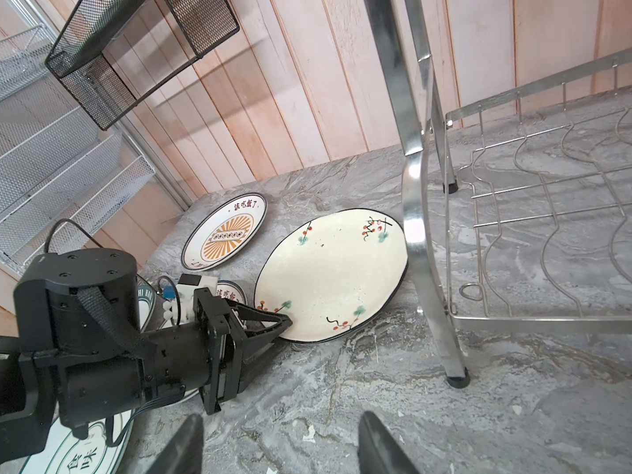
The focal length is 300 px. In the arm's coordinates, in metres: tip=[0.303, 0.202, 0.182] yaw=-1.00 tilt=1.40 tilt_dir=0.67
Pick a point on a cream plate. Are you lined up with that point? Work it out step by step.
Cream plate: pixel (331, 276)
Where the gripper would land if lowered vertically: below the picture
Error right in the picture ≈ -0.011 m
Error up in the picture ≈ 0.228 m
Picture right, in the arm's axes = (cos(yaw), sin(yaw)) = (cos(-1.00), sin(-1.00)) = (0.540, -0.841)
Picture up, in the arm's axes = (-sin(yaw), cos(yaw)) = (0.841, 0.540)
Move = error right × picture right + error up × picture up = -0.011 × (0.540, -0.841) + 0.228 × (0.841, 0.540) = (0.186, 0.132) m
Goal = tip + move = (0.303, 0.202) + (0.186, 0.132) = (0.489, 0.334) m
Length of the move = √(0.186² + 0.132²) = 0.228 m
Lined up (within 0.02 m)? 0.228 ≥ 0.02, so no
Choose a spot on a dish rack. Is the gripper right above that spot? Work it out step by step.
Dish rack: pixel (581, 221)
Where the gripper would land if lowered vertically: below the picture
Error right in the picture ≈ 0.217 m
Error up in the picture ≈ 0.178 m
Picture right, in the arm's axes = (cos(yaw), sin(yaw)) = (cos(-1.00), sin(-1.00)) = (0.540, -0.841)
Picture up, in the arm's axes = (-sin(yaw), cos(yaw)) = (0.841, 0.540)
Move = error right × picture right + error up × picture up = 0.217 × (0.540, -0.841) + 0.178 × (0.841, 0.540) = (0.267, -0.086) m
Goal = tip + move = (0.303, 0.202) + (0.267, -0.086) = (0.570, 0.116) m
Length of the move = √(0.267² + (-0.086)²) = 0.281 m
Lined up (within 0.02 m)? 0.281 ≥ 0.02, so no
